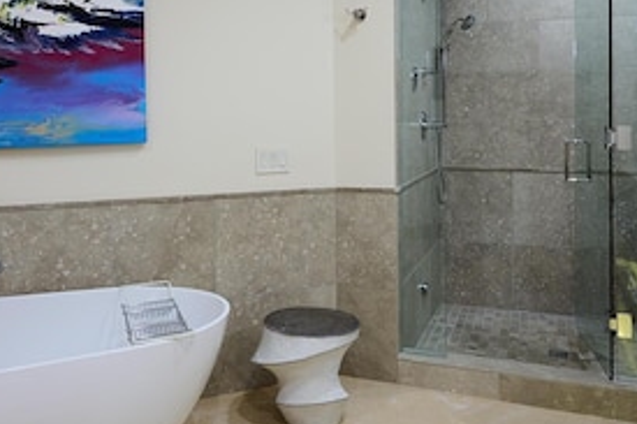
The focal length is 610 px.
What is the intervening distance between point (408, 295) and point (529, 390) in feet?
2.22

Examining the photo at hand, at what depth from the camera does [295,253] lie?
3032mm

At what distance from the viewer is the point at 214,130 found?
2808mm

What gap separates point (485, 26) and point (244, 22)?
168 cm

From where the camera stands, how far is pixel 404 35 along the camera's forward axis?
3.00m

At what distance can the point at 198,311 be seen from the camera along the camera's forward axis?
2492 millimetres

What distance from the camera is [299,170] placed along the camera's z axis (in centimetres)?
299

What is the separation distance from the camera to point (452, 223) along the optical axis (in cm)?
395

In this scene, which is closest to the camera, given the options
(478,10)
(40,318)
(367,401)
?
(40,318)

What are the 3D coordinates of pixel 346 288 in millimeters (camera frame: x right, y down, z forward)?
(126, 350, 3122)

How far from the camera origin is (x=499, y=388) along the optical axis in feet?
9.89

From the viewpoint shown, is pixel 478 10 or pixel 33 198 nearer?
pixel 33 198

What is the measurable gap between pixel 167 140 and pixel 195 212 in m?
0.36

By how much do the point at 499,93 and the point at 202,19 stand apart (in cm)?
196

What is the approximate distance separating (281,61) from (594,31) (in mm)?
1778

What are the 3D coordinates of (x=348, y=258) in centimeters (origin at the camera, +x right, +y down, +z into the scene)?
(14, 20, 309)

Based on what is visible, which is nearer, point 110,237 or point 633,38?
point 110,237

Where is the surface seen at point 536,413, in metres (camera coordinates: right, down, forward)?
(0.95, 0.85, 2.91)

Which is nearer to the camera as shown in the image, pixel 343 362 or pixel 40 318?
pixel 40 318

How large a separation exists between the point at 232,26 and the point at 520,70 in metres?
1.88

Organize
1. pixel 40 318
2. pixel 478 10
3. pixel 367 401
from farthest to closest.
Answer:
pixel 478 10
pixel 367 401
pixel 40 318

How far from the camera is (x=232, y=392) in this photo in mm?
3026

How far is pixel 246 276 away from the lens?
2955 mm
